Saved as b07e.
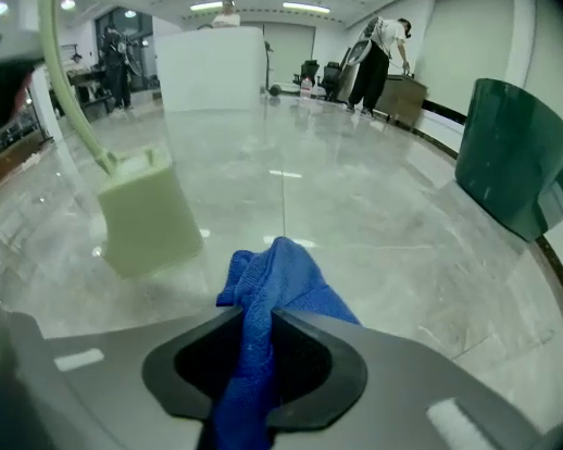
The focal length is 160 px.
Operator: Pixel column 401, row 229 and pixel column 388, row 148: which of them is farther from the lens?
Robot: Pixel column 388, row 148.
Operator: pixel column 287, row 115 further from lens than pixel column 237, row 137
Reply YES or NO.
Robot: YES.
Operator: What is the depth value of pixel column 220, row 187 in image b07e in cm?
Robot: Approximately 29 centimetres.
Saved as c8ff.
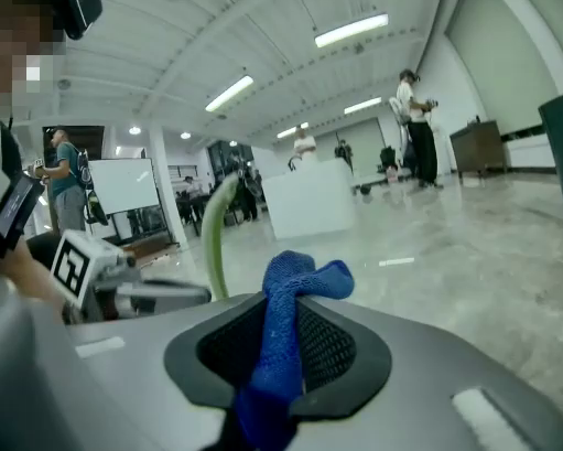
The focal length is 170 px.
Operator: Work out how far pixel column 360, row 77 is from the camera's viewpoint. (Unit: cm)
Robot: Approximately 300 centimetres.
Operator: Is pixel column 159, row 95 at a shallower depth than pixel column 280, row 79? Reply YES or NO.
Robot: YES.
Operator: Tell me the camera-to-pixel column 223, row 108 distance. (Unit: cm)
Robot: Approximately 331 centimetres.
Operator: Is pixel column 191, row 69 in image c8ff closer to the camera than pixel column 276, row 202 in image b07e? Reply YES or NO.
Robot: NO.
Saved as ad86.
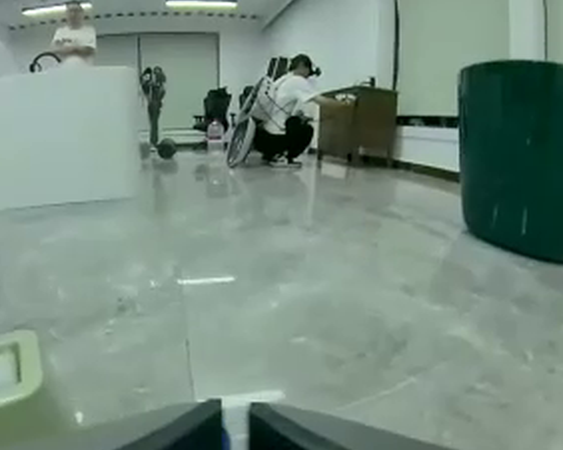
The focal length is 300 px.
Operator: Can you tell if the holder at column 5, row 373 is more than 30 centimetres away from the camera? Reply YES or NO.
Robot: NO.
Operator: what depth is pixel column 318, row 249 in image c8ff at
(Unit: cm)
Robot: Approximately 102 centimetres.
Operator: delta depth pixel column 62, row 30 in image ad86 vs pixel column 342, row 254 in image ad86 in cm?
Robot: Approximately 174 centimetres.
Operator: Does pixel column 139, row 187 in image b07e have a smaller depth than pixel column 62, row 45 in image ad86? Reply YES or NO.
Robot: YES.
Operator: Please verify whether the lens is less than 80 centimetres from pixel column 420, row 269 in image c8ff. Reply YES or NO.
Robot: YES.
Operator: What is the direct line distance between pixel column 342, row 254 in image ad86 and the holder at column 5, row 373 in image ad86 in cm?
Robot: Approximately 65 centimetres.
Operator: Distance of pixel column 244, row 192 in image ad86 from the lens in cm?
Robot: Approximately 136 centimetres.
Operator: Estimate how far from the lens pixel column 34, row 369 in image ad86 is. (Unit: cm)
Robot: Approximately 16 centimetres.
